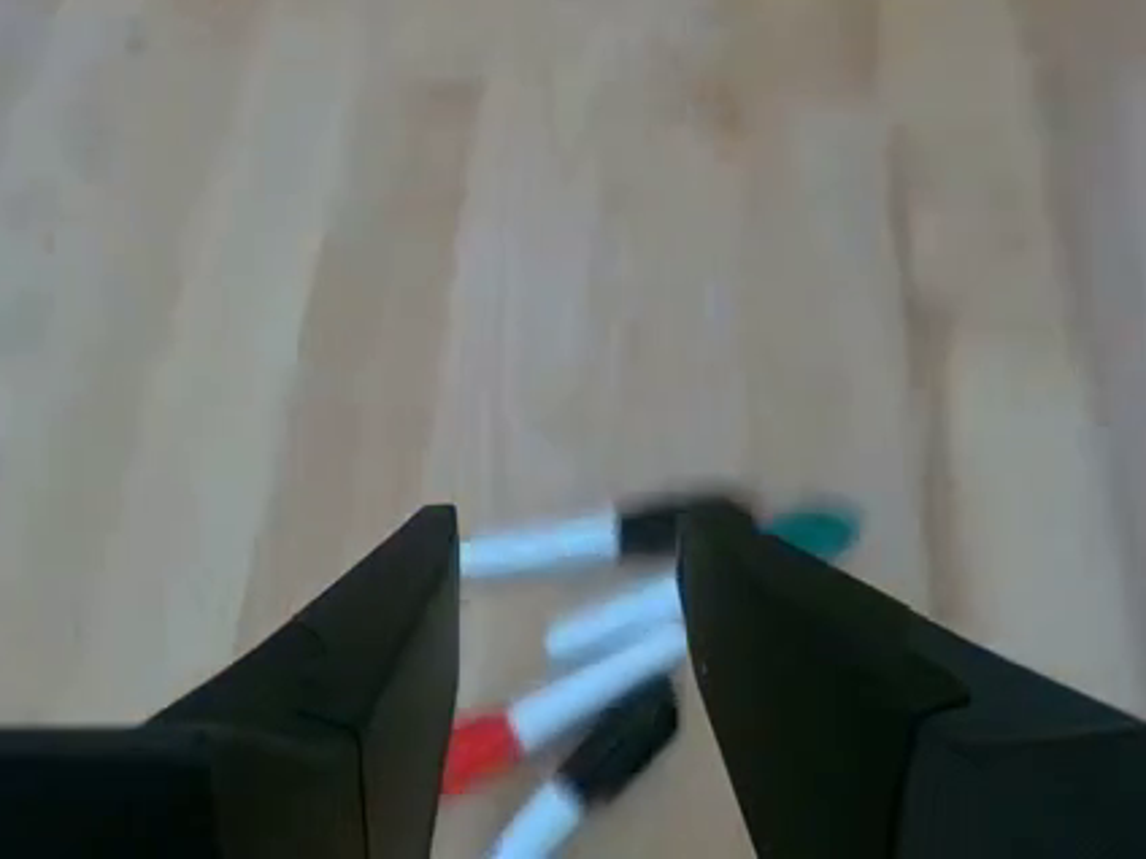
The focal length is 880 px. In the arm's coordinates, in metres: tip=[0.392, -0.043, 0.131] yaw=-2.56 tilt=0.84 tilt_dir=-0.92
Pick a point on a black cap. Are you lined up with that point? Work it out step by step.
Black cap: at (628, 736)
Spot straight below the gripper: (560, 690)
Gap right in the picture ≈ 0.017 m
Gap up in the picture ≈ -0.011 m
Picture right, in the arm's axes = (cos(yaw), sin(yaw)) = (cos(-2.56), sin(-2.56)) = (-0.836, -0.549)
Picture up, in the arm's axes = (-sin(yaw), cos(yaw)) = (0.549, -0.836)
Move = gap right * picture right + gap up * picture up = 0.017 * (-0.836, -0.549) + (-0.011) * (0.549, -0.836) = (-0.020, 0.000) m
Goal = tip + move = (0.392, -0.043) + (-0.020, 0.000) = (0.372, -0.043) m
Length of the move = sqrt((-0.020)^2 + 0.000^2) = 0.02000 m
Lined up (within 0.02 m)? 0.02000 >= 0.02, so no
